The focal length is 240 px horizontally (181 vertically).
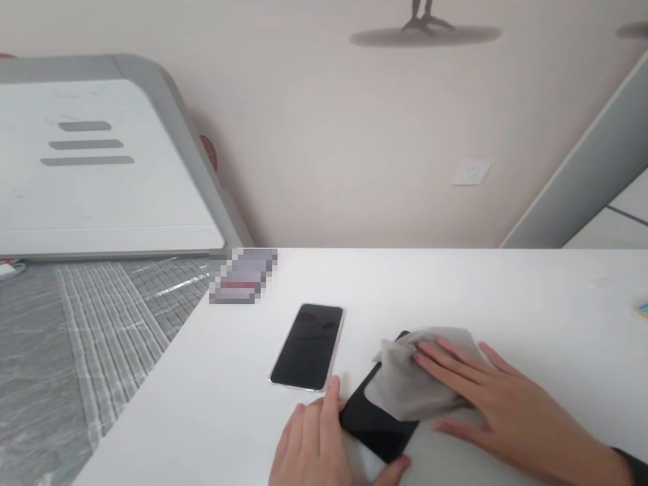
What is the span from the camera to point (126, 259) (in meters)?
0.828

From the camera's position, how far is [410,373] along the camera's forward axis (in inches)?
10.25

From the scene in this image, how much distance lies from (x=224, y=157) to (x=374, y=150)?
440mm

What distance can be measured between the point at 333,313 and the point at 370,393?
0.138 meters

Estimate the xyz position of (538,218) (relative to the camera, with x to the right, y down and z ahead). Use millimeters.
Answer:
(705, -105, 759)

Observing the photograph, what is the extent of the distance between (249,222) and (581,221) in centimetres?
100.9

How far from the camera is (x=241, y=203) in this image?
79.1cm

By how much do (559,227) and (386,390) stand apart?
0.852 m

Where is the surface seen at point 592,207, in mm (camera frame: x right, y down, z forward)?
(746, -131, 635)

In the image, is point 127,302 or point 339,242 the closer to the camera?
point 127,302

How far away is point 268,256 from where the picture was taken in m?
0.514

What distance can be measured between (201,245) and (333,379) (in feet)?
2.177

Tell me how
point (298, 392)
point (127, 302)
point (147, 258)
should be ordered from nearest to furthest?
point (298, 392) → point (127, 302) → point (147, 258)

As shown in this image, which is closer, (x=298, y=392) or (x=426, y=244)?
(x=298, y=392)

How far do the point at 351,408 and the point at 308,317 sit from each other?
0.152 metres

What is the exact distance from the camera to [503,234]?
2.775 feet

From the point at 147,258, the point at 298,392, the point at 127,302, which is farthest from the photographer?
the point at 147,258

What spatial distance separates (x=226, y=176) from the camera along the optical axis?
2.493ft

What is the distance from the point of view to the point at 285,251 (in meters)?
0.513

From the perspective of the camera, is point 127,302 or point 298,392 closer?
point 298,392

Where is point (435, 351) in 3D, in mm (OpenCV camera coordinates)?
(139, 179, 279)

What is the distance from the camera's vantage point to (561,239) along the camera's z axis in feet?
2.346

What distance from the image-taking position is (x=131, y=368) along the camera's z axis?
49.4 centimetres
